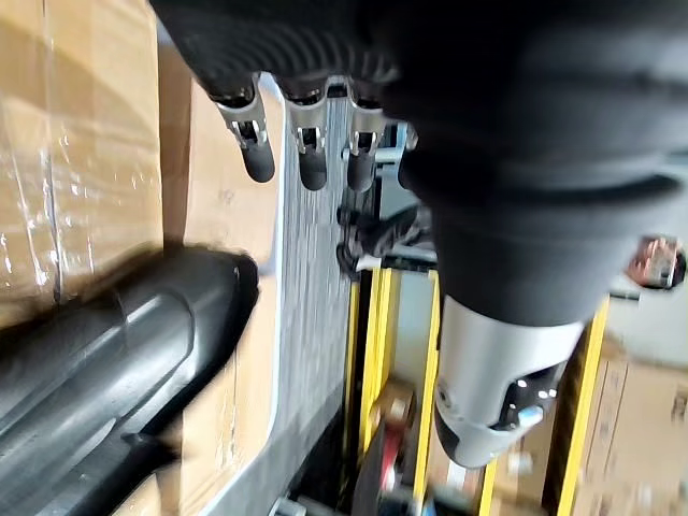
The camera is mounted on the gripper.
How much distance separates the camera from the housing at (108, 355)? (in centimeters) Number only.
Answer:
20.8
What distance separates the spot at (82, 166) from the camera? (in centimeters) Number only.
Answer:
20.5
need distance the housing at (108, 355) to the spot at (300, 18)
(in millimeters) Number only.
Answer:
233
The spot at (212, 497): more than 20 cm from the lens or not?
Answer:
yes
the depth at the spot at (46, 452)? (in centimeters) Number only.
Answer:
17.6
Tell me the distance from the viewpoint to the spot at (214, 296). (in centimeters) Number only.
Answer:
30.4
